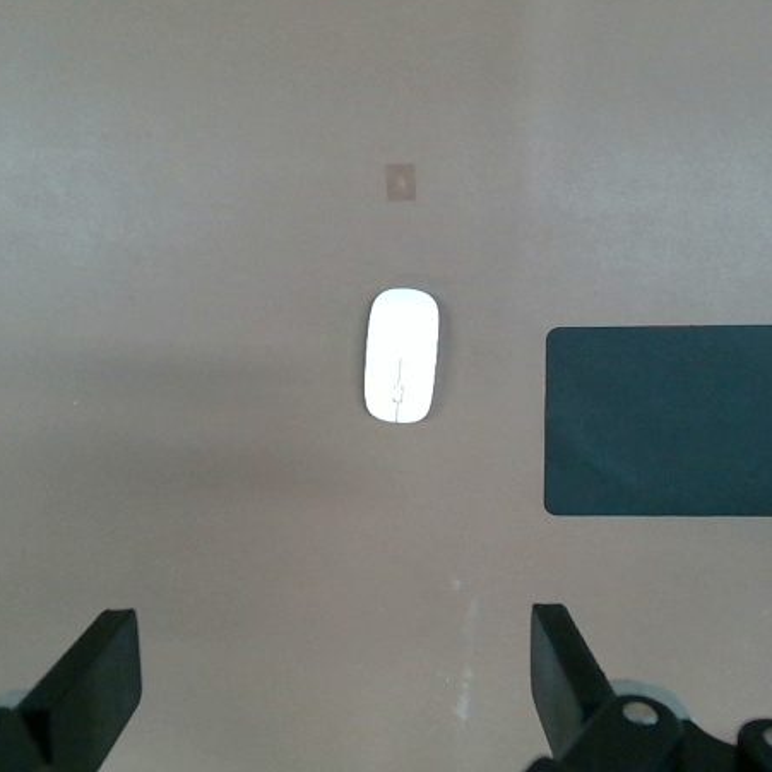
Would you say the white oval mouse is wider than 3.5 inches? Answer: no
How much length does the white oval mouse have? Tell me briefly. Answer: Around 4.5 inches, longest side.
